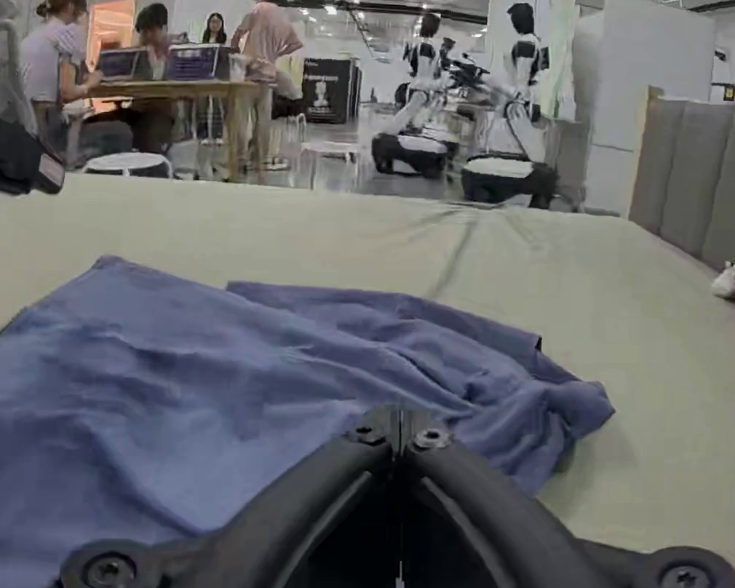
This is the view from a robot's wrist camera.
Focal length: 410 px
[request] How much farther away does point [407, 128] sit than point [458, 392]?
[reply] 3.35 m.
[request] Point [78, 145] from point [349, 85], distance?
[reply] 6.36 m.
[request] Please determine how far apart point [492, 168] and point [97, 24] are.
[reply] 7.18 m.
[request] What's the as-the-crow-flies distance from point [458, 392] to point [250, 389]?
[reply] 0.16 m.
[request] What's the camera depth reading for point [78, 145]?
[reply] 1.50 m.
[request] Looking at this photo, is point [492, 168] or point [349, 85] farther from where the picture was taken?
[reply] Point [349, 85].
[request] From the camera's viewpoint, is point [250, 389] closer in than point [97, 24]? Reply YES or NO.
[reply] YES.
